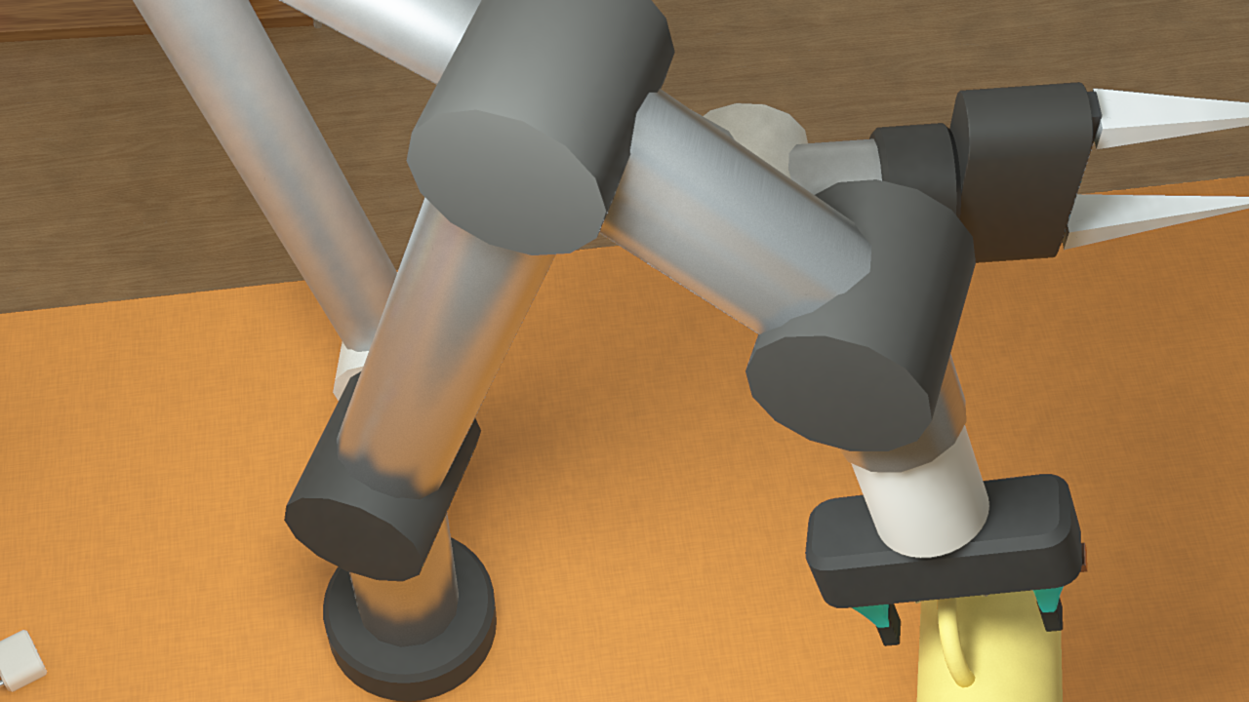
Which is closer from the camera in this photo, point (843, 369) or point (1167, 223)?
point (843, 369)

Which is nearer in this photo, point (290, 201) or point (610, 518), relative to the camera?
point (290, 201)

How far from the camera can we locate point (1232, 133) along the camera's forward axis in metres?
2.271

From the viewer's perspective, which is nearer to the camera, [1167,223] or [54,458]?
[1167,223]

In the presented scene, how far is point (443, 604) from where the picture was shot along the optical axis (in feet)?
3.761

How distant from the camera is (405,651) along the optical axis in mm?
1162

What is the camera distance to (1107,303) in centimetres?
136.4

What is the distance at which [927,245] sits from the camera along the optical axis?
812mm

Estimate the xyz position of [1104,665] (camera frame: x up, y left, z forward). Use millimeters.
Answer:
(-202, -308, 1198)

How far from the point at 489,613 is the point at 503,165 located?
20.39 inches

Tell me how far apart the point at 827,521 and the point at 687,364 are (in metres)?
0.399

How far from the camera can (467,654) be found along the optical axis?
3.819 feet

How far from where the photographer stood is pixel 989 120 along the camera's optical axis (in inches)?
37.17

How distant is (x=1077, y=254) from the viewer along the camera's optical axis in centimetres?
139.0

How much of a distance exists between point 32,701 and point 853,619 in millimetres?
526

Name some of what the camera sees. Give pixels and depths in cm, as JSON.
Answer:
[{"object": "mug", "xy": [987, 650], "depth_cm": 97.3}]

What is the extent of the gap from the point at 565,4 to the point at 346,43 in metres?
1.667

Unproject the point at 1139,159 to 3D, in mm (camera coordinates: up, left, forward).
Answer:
(231, -619, 2246)
